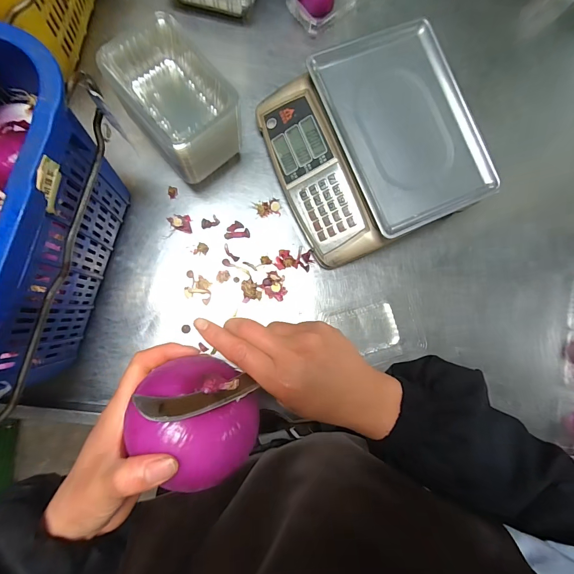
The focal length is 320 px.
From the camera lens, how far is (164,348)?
0.874 ft

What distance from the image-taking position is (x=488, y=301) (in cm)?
67.0

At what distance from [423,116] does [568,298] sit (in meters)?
0.510

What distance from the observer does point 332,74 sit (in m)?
0.539

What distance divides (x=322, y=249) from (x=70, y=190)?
1.290 feet

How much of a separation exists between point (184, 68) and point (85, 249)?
0.320m

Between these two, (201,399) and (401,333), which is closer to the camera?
(201,399)

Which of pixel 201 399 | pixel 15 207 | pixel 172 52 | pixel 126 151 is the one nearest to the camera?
pixel 201 399

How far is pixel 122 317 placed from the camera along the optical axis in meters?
0.586

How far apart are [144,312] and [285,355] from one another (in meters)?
0.426

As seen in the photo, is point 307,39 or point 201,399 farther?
point 307,39

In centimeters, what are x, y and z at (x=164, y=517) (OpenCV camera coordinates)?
(-8.9, 16.7, 23.6)

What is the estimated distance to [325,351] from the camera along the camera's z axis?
25.9 cm

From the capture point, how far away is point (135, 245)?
23.48 inches

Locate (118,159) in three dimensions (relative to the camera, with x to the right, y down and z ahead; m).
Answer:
(-0.318, -0.243, 0.616)

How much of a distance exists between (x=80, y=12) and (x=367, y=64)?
1.666 feet

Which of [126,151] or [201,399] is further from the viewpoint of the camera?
[126,151]

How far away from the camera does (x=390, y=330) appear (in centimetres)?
63.9

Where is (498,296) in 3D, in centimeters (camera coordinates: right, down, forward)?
(44.0, 2.0, 67.5)

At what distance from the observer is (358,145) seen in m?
0.551

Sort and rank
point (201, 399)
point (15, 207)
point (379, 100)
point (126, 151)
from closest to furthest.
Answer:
point (201, 399), point (15, 207), point (379, 100), point (126, 151)

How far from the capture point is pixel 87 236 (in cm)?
47.1

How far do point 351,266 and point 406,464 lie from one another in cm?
42.2
